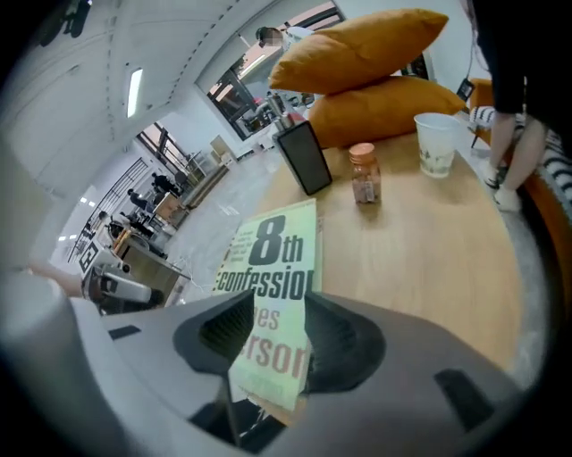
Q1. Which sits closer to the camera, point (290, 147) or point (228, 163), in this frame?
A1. Point (290, 147) sits closer.

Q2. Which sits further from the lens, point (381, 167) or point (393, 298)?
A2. Point (381, 167) lies farther out.

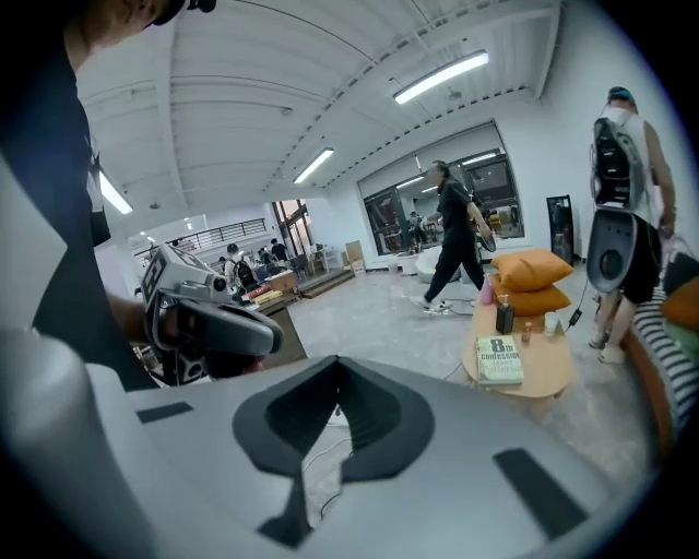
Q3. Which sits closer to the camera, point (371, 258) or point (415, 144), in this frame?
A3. Point (415, 144) sits closer.

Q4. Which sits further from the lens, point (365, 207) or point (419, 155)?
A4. Point (365, 207) lies farther out.

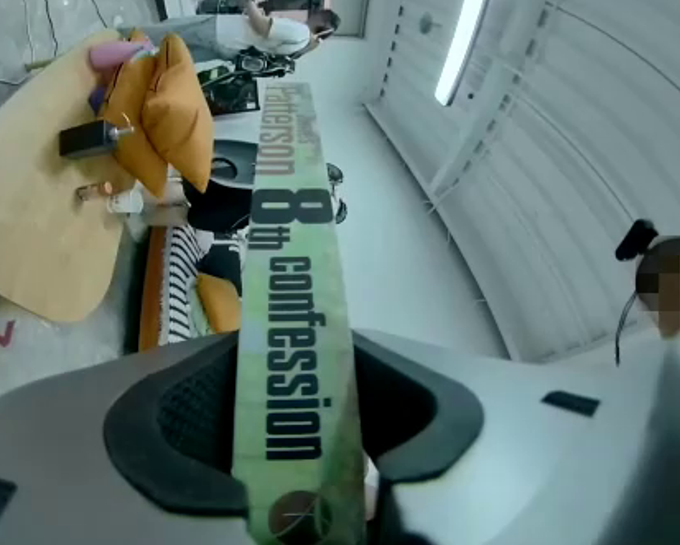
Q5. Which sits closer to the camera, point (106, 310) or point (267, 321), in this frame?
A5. Point (267, 321) sits closer.

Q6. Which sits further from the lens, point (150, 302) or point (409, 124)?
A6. Point (409, 124) lies farther out.

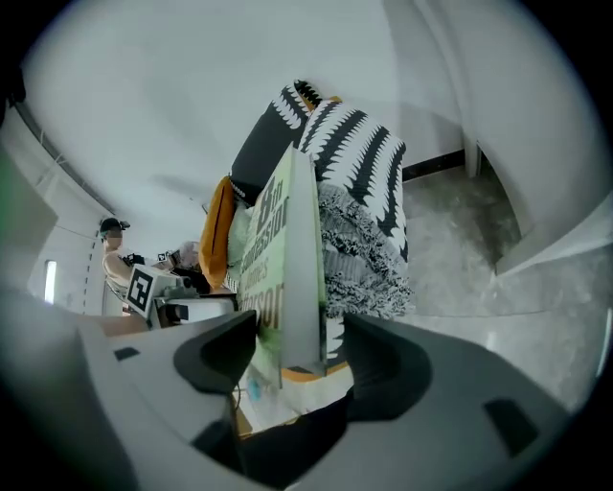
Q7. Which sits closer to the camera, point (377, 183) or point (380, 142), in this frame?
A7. Point (377, 183) sits closer.

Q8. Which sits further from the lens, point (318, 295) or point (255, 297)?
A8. Point (255, 297) lies farther out.

